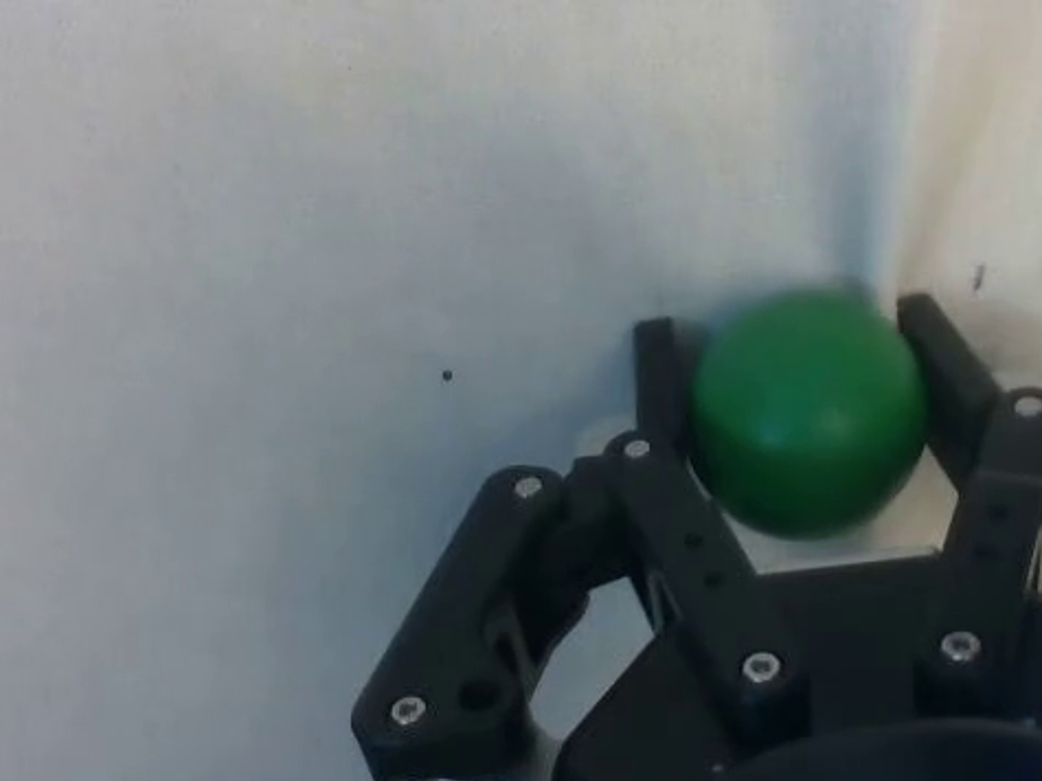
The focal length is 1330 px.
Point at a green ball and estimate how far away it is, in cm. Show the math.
Location: (808, 411)
Endpoints: (811, 288), (811, 538)
Apparent size = 538 − 288 = 250 px
Actual size ≈ 4.5 cm
Depth = focal length × actual size / apparent size = 1330 × 4.5 / 250 = 23.9 cm
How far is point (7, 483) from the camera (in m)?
0.288
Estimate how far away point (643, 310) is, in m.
0.252
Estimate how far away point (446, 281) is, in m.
0.251
